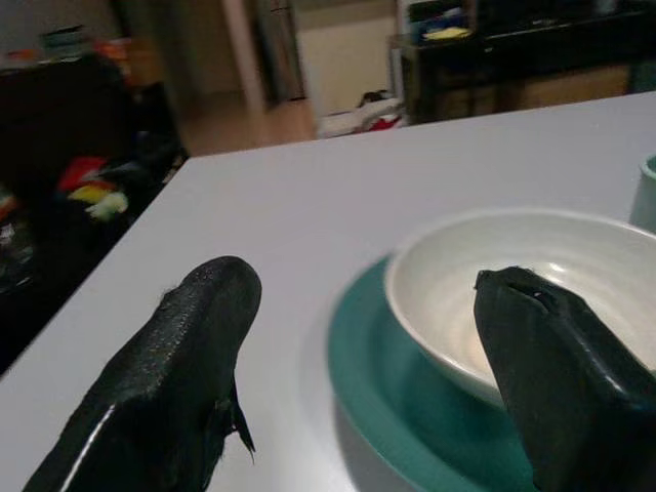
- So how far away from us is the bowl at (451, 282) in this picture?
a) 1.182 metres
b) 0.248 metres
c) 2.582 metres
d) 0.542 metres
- b) 0.248 metres
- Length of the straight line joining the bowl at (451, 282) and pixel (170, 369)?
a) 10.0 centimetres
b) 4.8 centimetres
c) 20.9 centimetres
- c) 20.9 centimetres
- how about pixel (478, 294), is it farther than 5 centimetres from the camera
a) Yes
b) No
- a) Yes
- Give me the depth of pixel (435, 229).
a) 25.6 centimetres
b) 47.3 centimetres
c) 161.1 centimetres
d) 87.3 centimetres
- a) 25.6 centimetres
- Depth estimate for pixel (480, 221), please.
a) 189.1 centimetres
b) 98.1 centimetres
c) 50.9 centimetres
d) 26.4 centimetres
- d) 26.4 centimetres
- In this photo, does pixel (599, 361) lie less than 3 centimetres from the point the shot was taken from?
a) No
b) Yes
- a) No
